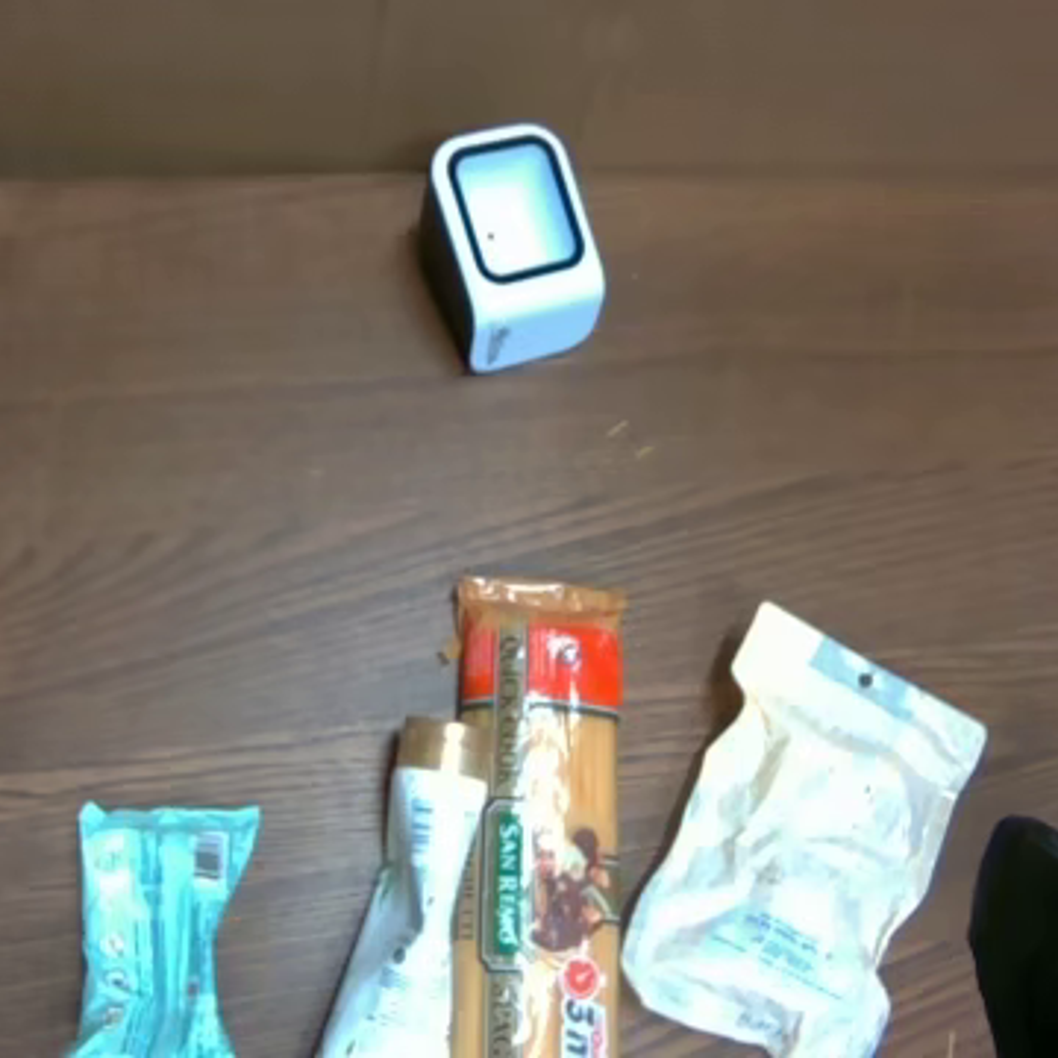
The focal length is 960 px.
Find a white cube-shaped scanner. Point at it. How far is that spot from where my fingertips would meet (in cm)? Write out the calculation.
Where the fingertips would meet: pixel (446, 870), depth ≈ 9.5 cm
White cube-shaped scanner: pixel (506, 248), depth ≈ 56.6 cm
Forward = object depth − fingertip depth = 56.6 − 9.5 = 47.1 cm
Right of the fingertips ≈ 3.1 cm
Down from the fingertips ≈ -20.2 cm
Total distance = √(forward² + right² + down²) = √(47.1² + 3.1² + (-20.2)²) = 51.3 cm
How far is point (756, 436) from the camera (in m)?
0.634
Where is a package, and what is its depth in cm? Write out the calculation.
Position in the image: (789, 883)
Edges: (692, 800), (924, 892)
Span in pixels = √((924 − 692)² + (892 − 800)²) = 250 px
Actual span ≈ 14.2 cm
Depth = focal length × actual span ÷ span in pixels = 960 × 14.2 ÷ 250 = 54.5 cm
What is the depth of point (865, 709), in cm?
54.2
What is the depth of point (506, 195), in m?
0.567
